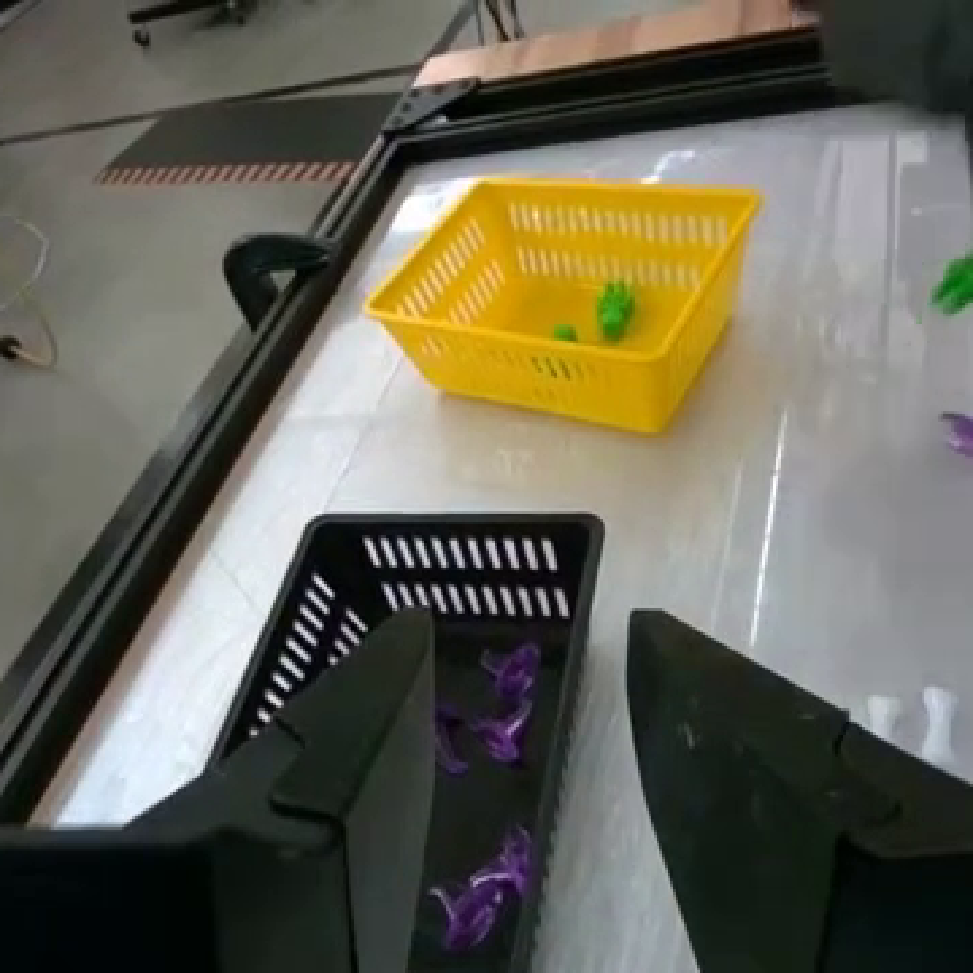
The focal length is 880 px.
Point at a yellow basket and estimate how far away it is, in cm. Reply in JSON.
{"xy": [539, 241], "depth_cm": 45.6}
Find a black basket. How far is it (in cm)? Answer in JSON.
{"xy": [495, 568], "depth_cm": 31.5}
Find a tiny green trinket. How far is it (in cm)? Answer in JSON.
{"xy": [617, 306], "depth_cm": 42.6}
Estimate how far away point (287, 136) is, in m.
2.900
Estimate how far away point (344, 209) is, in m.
0.574
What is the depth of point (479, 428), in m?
0.415
